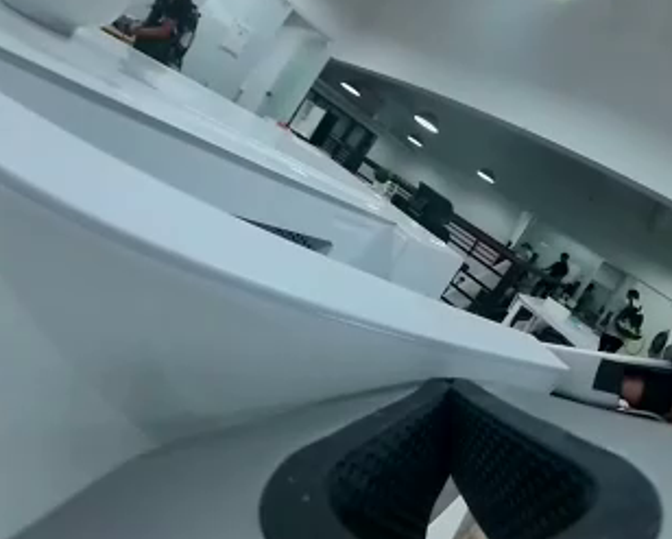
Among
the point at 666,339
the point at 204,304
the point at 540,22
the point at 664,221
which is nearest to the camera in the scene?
the point at 204,304

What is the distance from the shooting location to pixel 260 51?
4515mm

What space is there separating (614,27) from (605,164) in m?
1.471

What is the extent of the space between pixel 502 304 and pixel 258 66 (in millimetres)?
4811

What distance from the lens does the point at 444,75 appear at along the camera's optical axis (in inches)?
132.62

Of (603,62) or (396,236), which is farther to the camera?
(603,62)

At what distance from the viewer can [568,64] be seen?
7.526 ft

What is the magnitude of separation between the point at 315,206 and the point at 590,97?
11.276ft

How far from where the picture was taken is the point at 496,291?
290.8 centimetres

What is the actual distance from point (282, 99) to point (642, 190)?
5156 millimetres

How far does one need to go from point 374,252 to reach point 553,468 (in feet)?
0.707

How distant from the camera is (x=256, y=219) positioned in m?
0.197

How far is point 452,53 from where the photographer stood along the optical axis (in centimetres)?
326.0

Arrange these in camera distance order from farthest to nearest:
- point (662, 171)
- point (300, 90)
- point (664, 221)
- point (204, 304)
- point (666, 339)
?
point (300, 90), point (664, 221), point (662, 171), point (666, 339), point (204, 304)

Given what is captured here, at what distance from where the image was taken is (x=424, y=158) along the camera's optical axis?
15.740 ft

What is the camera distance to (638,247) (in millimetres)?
3124

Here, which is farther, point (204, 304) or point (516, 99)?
point (516, 99)

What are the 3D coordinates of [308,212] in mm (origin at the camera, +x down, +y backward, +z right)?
(-36, -214, -18)

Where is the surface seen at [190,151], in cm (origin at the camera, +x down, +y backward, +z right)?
(-5.7, -16.5, -7.6)

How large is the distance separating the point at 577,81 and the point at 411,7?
8.855 feet

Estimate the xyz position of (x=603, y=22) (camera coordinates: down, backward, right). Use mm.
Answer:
(-2404, -1907, 2426)

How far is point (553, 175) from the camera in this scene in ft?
12.064
